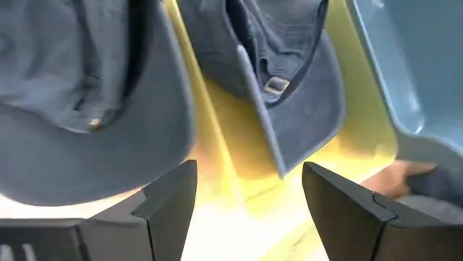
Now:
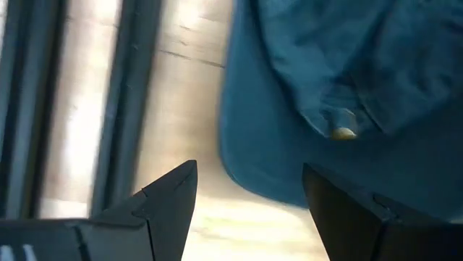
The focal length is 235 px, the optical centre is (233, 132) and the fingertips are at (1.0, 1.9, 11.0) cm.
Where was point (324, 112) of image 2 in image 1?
[81, 117]
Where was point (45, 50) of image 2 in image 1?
out of view
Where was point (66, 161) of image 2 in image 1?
out of view
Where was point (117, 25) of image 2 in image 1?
out of view
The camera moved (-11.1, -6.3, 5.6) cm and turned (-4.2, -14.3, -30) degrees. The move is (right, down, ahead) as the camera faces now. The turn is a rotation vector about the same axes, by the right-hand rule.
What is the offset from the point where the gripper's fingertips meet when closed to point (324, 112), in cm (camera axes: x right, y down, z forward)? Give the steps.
In image 1: (81, 117)
Lens distortion: small
Corrected for the turn = (81, 117) rotated by (4.2, 14.3, 30) degrees = (178, 49)
Disparity in x = 178 - 324 = -146 px
Pixels from centre = 178 - 233 = -55 px
Depth = (focal length · move right - pixels from centre · move ahead) / disparity = (235 · (-11.1) - (-55) · 5.6) / (-146) = (-2608.5 - (-308)) / (-146) = -2300.5 / (-146) = 15.8 cm
Right of the camera = (x - centre x) · depth / focal length = (324 - 233) · 15.8 / 235 = 6.1 cm
Down from the camera = (y - centre y) · depth / focal length = (112 - 132) · 15.8 / 235 = -1.3 cm
Offset = (right, down, depth) - fingertips = (6.1, -1.3, 15.8) - (1.0, 1.9, 11.0) = (5.1, -3.2, 4.8) cm
If I closed now, would that point be between the fingertips? no
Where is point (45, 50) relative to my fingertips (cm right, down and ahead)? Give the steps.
In image 1: out of view, so can't triangulate
Depth ≈ 12.8 cm
Right of the camera = (x - centre x) · depth / focal length = (45 - 233) · 12.8 / 235 = -10.2 cm
Down from the camera = (y - centre y) · depth / focal length = (50 - 132) · 12.8 / 235 = -4.5 cm
Offset = (right, down, depth) - fingertips = (-10.2, -4.5, 12.8) - (1.0, 1.9, 11.0) = (-11.2, -6.4, 1.8) cm
If I closed now, would that point be between the fingertips? no
